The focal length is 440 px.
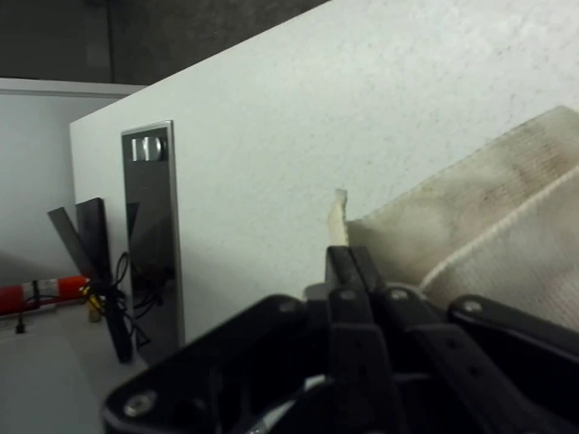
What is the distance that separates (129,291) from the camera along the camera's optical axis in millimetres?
1019

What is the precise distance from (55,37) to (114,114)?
427.3cm

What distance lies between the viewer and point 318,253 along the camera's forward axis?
1.365 ft

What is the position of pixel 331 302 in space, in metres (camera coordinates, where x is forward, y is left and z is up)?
(0.125, -0.012, -0.024)

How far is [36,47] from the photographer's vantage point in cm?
434.1

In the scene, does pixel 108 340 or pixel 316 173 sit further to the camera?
pixel 108 340

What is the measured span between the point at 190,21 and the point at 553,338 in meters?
3.158

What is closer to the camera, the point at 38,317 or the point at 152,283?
the point at 152,283

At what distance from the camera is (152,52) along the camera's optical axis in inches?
139.56

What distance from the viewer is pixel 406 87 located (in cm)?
31.6

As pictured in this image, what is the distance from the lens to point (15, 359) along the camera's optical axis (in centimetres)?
107.9

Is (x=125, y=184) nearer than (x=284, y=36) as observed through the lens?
No

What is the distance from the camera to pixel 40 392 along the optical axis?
0.925 metres

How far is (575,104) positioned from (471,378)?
0.199m

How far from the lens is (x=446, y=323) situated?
0.110m

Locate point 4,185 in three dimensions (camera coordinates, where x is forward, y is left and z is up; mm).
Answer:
(1454, 971, 108)

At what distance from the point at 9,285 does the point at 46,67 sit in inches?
147.62

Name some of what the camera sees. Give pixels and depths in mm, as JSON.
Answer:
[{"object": "cloth", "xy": [544, 254], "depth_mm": 166}]
